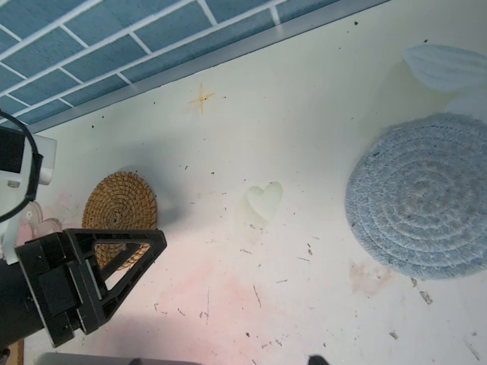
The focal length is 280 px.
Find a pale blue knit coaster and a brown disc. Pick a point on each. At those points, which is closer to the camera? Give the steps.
Pale blue knit coaster: at (440, 199), depth ≈ 19.1 cm
Brown disc: at (122, 203), depth ≈ 30.5 cm
Compare the depths: 19.1 < 30.5
Closer to the camera: pale blue knit coaster
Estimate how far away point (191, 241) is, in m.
0.278
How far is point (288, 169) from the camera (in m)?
0.248
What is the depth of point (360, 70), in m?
0.238
